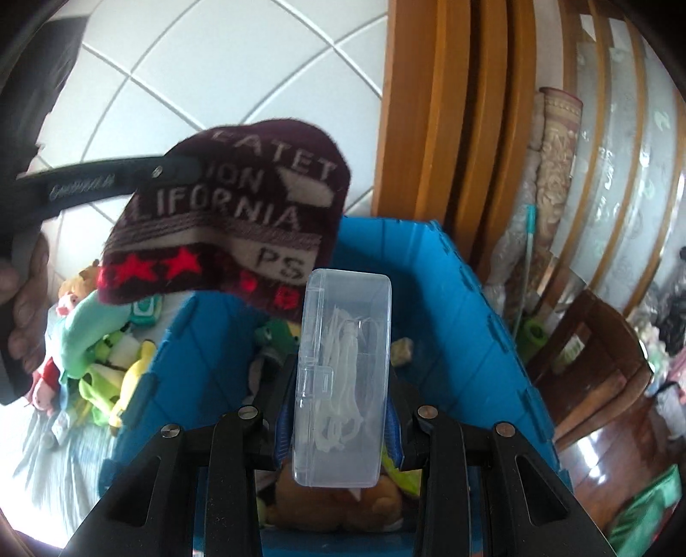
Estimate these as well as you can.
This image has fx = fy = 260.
What's the camera's distance to the spot at pixel (131, 385), in millimeters? A rough figure will do. Just the number. 379
What's the length of the vector from the spot at pixel (464, 294) to the spot at pixel (423, 348), in millimeters? A rough figure will do. Just the number. 188
Checking: how far is the spot at pixel (407, 364) from my camera right now, in millimeters? A rough figure will do. Just the number. 556
